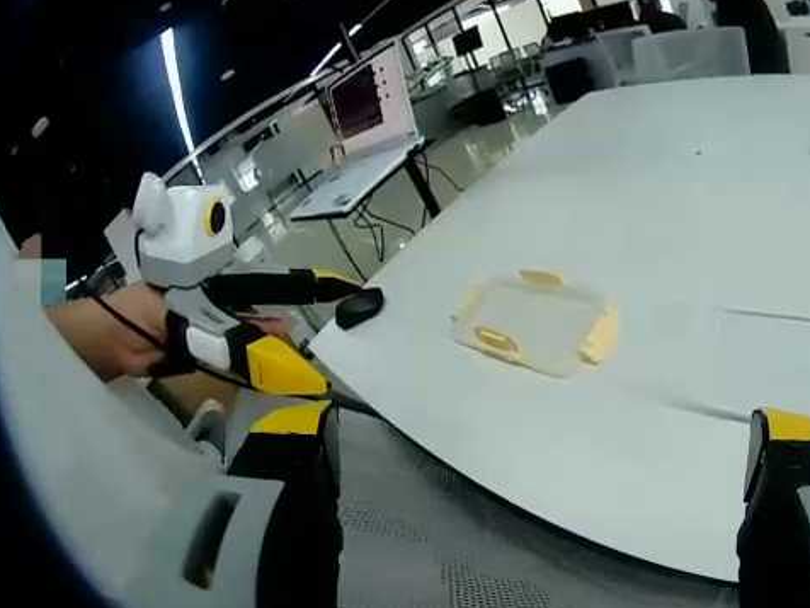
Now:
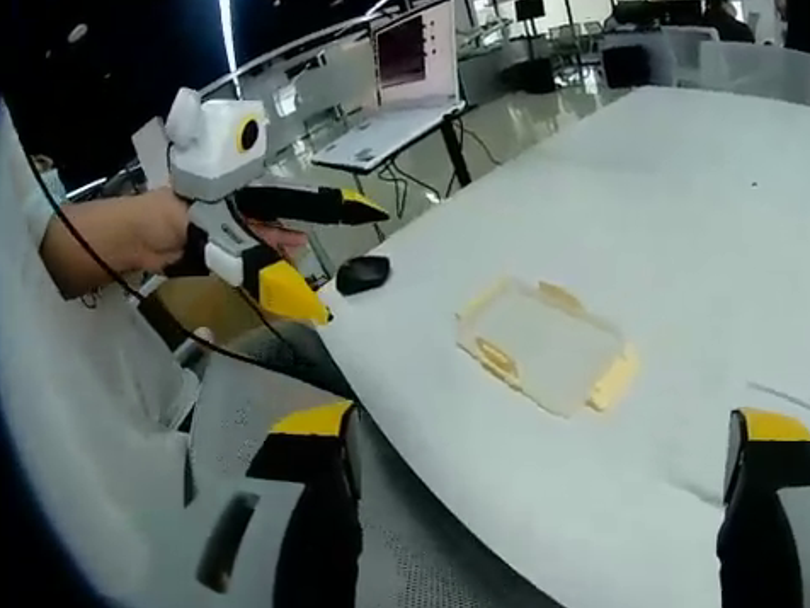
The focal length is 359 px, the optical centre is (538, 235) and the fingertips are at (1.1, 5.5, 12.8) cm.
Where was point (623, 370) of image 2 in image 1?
[609, 324]
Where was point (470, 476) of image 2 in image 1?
[488, 448]
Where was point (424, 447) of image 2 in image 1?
[442, 435]
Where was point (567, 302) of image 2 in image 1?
[549, 282]
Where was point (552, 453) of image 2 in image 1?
[559, 410]
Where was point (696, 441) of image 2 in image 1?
[690, 369]
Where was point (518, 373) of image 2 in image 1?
[516, 348]
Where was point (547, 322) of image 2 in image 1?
[534, 305]
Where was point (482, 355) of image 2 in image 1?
[480, 342]
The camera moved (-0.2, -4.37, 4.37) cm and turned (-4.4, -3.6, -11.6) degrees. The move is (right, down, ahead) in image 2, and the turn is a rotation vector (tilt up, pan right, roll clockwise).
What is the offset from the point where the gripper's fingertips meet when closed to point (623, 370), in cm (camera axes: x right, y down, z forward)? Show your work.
Same point in image 1: (609, 324)
Lens distortion: too large to triangulate
Depth by eye ≈ 30.3 cm
Right of the camera ≈ 7.7 cm
Down from the camera ≈ 12.2 cm
From the fingertips = (right, down, depth) − fingertips = (7.7, 12.2, 30.3) − (1.1, 5.5, 12.8) = (6.6, 6.7, 17.5) cm
Between the fingers? no
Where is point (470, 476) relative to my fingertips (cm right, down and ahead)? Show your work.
Same point in image 1: (488, 448)
Lens distortion: too large to triangulate
Depth by eye ≈ 24.4 cm
Right of the camera ≈ -5.6 cm
Down from the camera ≈ 19.8 cm
From the fingertips = (right, down, depth) − fingertips = (-5.6, 19.8, 24.4) − (1.1, 5.5, 12.8) = (-6.7, 14.3, 11.6) cm
Between the fingers? no
